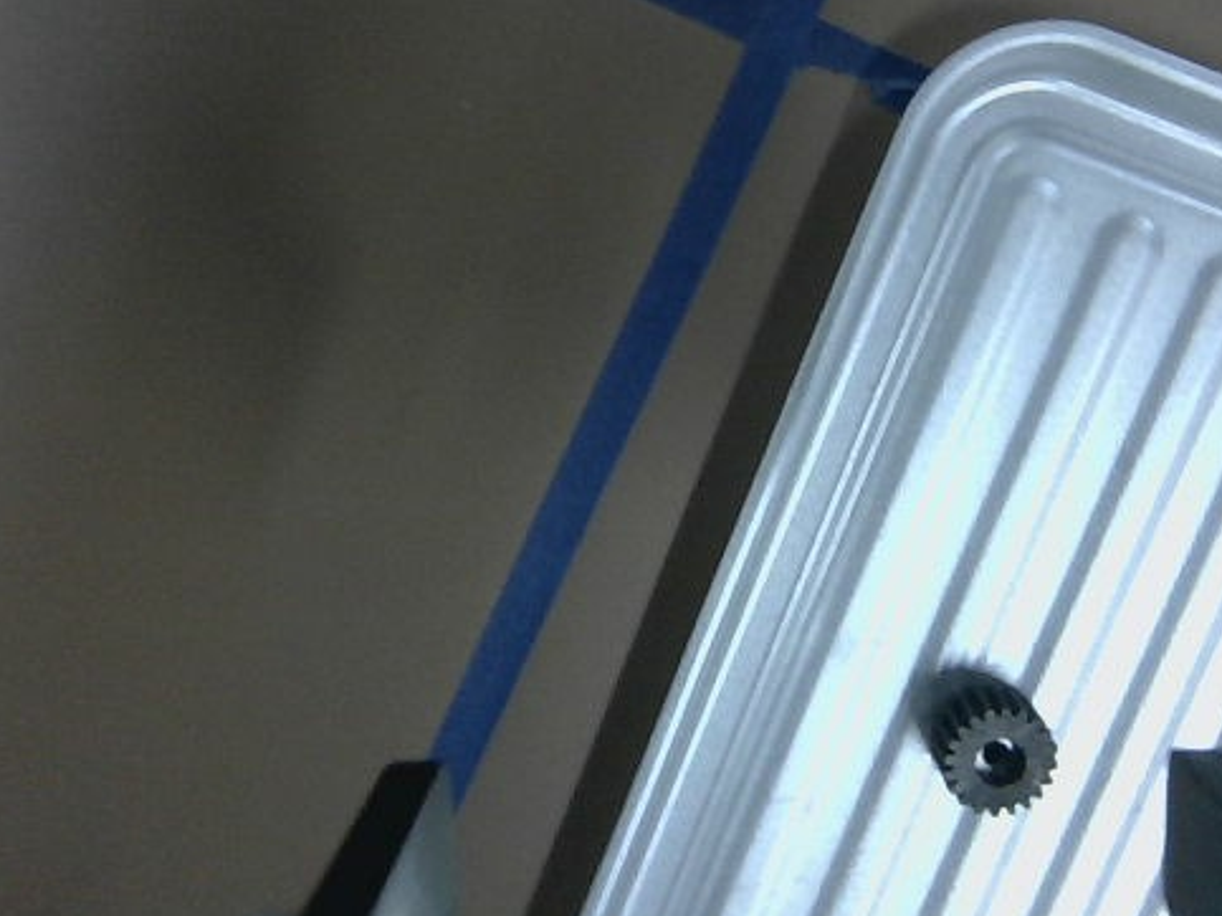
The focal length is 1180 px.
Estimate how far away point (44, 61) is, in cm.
21.8
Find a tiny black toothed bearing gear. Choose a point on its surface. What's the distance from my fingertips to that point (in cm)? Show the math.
Where the fingertips would meet: pixel (800, 783), depth ≈ 16.0 cm
Tiny black toothed bearing gear: pixel (993, 740), depth ≈ 21.4 cm
Ahead = object depth - fingertip depth = 21.4 - 16.0 = 5.4 cm
Right of the fingertips ≈ 3.9 cm
Down from the fingertips ≈ 1.2 cm
Straight-line distance = √(ahead² + right² + down²) = √(5.4² + 3.9² + 1.2²) = 6.8 cm
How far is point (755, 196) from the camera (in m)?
0.218
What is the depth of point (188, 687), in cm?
22.8
